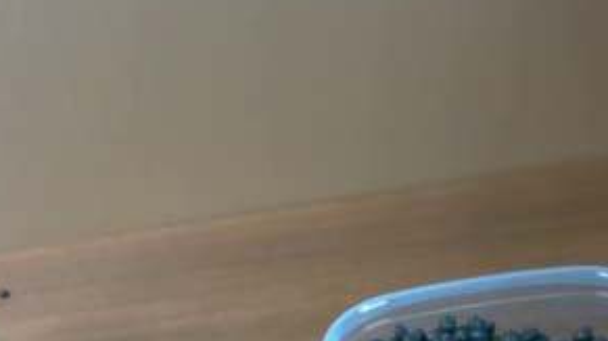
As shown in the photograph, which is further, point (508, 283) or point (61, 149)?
point (61, 149)

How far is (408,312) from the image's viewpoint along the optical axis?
1.086ft

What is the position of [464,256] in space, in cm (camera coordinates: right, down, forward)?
(12.0, 6.4, 50.1)

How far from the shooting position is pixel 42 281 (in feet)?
1.939

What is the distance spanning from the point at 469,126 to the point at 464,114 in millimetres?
13

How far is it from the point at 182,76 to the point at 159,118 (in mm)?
45

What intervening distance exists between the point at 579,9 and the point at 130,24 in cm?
37.7

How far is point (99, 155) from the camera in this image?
2.061 feet

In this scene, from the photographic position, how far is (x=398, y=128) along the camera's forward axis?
2.016 feet

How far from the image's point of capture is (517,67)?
592 millimetres

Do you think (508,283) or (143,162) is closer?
(508,283)

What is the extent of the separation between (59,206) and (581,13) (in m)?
0.500

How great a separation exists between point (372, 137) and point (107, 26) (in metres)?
0.249

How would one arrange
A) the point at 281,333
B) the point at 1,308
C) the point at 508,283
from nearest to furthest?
the point at 508,283, the point at 281,333, the point at 1,308

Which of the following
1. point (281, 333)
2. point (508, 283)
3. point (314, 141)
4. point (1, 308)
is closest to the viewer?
point (508, 283)

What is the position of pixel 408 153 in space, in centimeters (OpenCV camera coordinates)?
(9.5, -1.5, 62.3)

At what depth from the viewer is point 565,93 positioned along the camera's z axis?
600 millimetres

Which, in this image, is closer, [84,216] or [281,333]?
[281,333]

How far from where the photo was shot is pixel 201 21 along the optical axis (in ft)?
1.908

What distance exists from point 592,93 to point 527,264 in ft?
0.679

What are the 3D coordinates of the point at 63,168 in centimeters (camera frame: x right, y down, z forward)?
(-22.4, -0.1, 63.3)

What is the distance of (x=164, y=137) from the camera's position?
0.620m

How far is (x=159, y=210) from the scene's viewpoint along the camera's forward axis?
2.124 ft
